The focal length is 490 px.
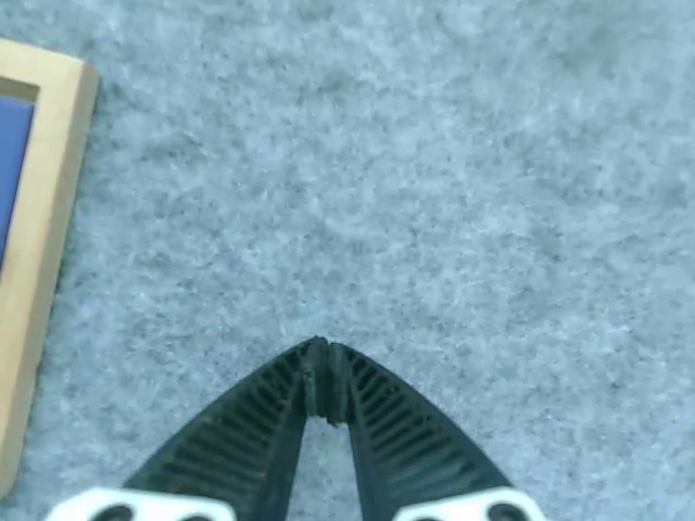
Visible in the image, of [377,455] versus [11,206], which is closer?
[377,455]

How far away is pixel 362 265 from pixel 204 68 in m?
0.068

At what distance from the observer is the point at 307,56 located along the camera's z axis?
132 millimetres

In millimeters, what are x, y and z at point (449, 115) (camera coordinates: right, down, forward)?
(24, -39, 132)

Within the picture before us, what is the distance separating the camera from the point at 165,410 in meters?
0.137

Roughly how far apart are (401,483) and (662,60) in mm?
126

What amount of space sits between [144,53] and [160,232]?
0.048 meters

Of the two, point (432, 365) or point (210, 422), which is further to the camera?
point (432, 365)

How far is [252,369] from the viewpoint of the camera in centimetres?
13.6

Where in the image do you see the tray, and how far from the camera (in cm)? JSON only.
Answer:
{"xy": [43, 217], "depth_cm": 12.8}

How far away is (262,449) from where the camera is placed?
0.088m

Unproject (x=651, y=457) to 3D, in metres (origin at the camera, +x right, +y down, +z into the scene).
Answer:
(0.081, 0.055, 0.137)

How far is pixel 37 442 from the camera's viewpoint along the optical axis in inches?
5.44

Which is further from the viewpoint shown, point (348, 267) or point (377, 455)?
point (348, 267)

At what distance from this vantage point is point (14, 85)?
127 millimetres

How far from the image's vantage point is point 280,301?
0.135m

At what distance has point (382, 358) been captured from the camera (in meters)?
0.135

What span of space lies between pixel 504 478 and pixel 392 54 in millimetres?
105
